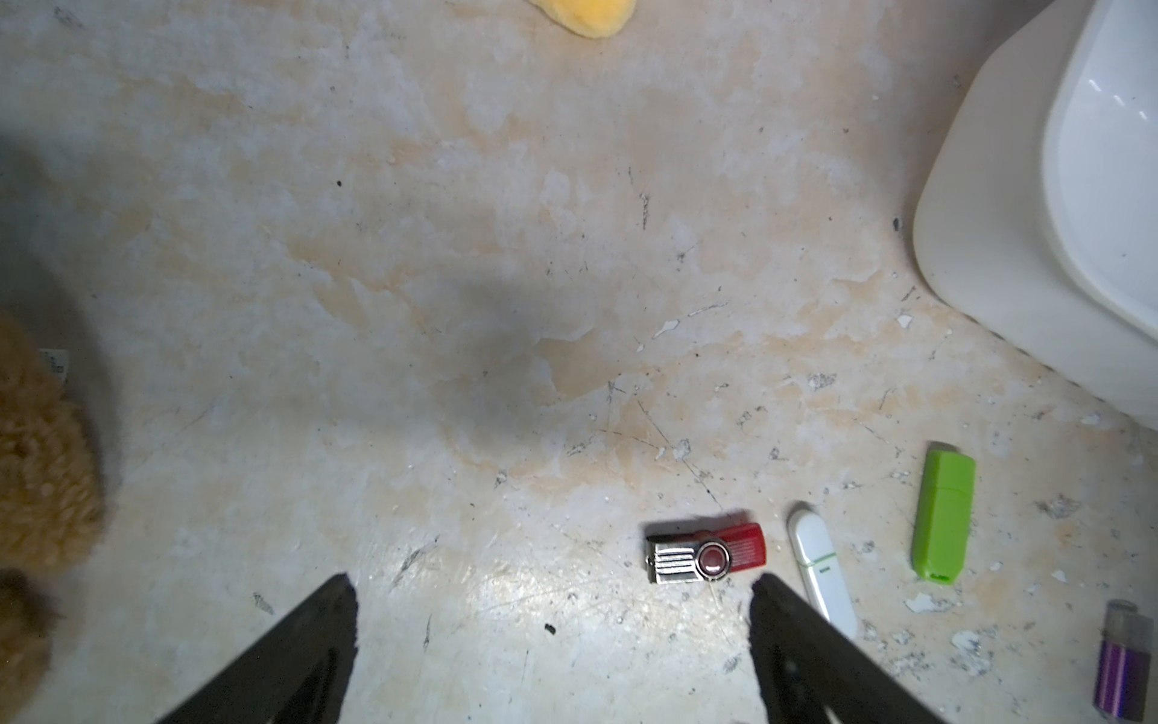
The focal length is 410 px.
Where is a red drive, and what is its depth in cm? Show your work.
Pixel: (701, 556)
Opposite edges: (648, 563), (765, 547)
Span in pixels = √((765 - 648)² + (563 - 547)²) = 118 px
True span ≈ 5.5 cm
Distance = focal length · true span / span in pixels = 410 · 5.5 / 118 = 19.1 cm
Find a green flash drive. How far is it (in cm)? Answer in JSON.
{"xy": [947, 484], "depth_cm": 19.1}
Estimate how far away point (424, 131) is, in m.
0.195
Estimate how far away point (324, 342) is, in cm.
18.6
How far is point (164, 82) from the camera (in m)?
0.189
